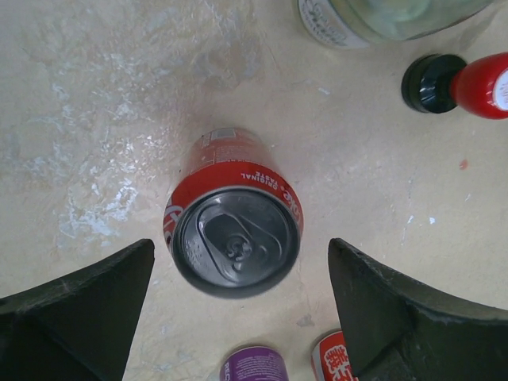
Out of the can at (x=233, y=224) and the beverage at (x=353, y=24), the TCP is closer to the can.
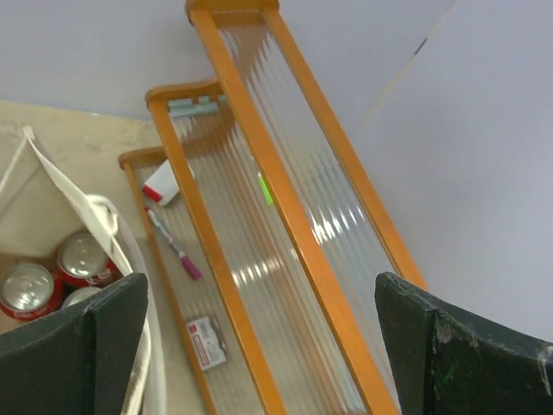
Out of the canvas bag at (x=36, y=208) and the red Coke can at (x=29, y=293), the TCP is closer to the canvas bag.
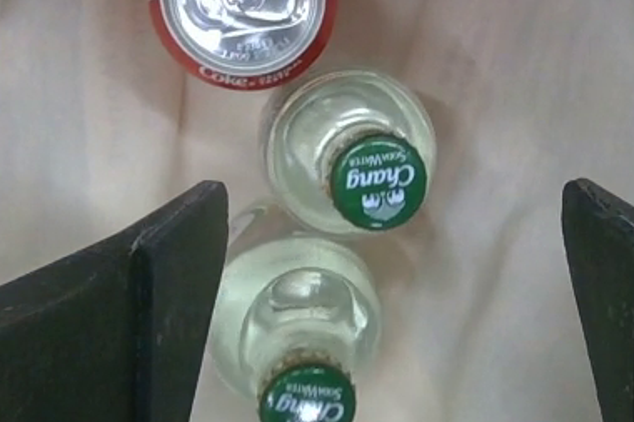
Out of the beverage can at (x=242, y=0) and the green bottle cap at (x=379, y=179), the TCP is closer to the green bottle cap.
